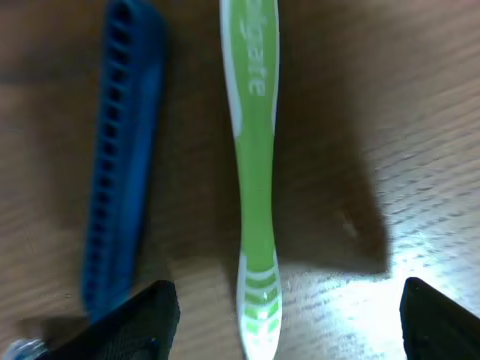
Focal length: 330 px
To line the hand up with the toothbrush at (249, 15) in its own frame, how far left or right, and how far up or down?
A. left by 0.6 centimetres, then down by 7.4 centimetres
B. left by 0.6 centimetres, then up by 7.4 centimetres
B
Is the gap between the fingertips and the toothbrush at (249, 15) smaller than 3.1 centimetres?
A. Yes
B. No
B
